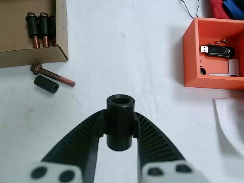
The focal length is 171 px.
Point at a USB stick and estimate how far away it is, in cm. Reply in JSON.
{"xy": [217, 49], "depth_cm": 30.2}
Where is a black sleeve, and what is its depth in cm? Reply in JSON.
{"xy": [46, 84], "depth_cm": 27.7}
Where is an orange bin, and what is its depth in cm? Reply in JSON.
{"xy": [189, 56], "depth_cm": 28.6}
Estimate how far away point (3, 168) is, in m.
0.259
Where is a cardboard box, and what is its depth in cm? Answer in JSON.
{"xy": [30, 56], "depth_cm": 27.5}
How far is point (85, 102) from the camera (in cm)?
28.7
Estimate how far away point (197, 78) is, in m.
0.254
